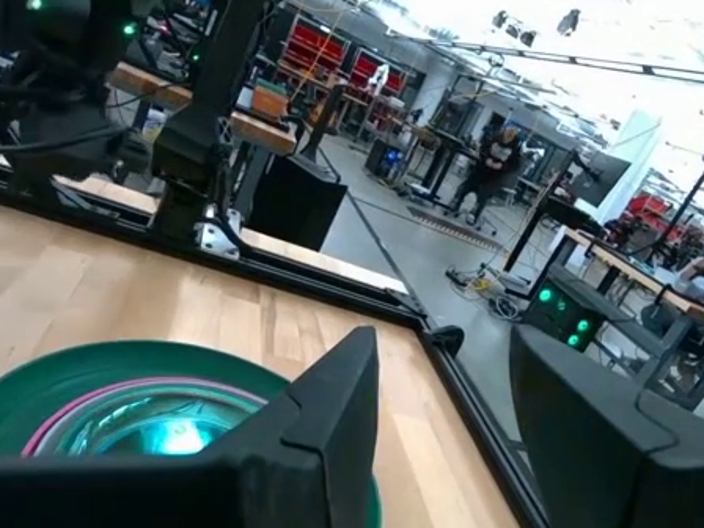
**What's the depth of pixel (648, 366) in this frame? Round it. Use a full sentence.**
Pixel (648, 366) sits 309 cm from the camera.

**Kindly provide the distance between pixel (29, 230) and pixel (410, 41). Round it. Use a full sentence.**
In the real scene, pixel (29, 230) and pixel (410, 41) are separated by 542 cm, point to point.

**From this vantage point, how far off is pixel (29, 230)? Round it. Use a full sentence.**
Pixel (29, 230) sits 58 cm from the camera.

**How much farther off is pixel (641, 318) than pixel (227, 418)? Round it. Use a full sentence.**
The additional distance from the camera to pixel (641, 318), beyond pixel (227, 418), is 299 cm.

